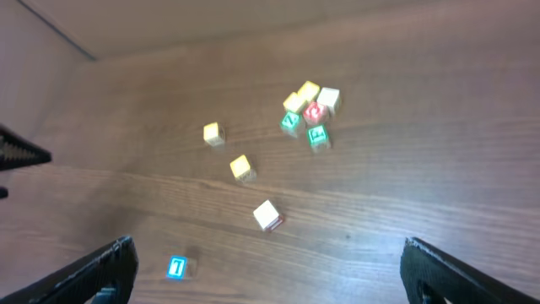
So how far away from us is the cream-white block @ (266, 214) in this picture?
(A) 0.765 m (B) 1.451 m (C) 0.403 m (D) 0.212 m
C

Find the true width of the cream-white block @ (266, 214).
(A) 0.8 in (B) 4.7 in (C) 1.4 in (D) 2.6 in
C

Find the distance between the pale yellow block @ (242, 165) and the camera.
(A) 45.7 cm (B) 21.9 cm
A

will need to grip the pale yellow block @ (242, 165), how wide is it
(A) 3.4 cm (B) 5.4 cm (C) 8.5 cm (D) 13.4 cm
A

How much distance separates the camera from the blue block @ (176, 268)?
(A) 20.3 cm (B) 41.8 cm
B

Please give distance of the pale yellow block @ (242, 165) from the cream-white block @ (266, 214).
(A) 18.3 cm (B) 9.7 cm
B

